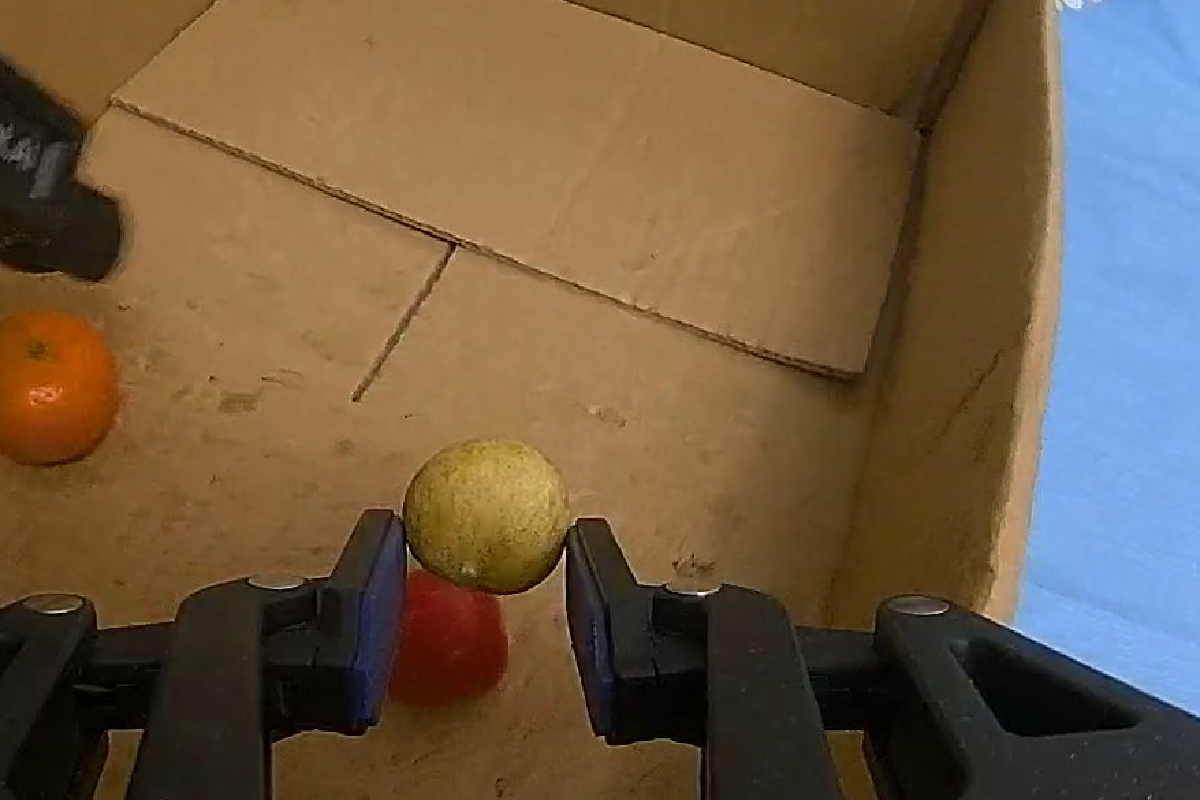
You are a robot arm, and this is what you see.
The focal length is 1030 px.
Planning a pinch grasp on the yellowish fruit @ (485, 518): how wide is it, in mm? About 23 millimeters.
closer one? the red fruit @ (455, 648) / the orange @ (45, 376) That would be the red fruit.
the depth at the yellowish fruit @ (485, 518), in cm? Roughly 13.4 centimeters.
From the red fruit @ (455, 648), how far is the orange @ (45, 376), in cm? approx 11.6 centimeters
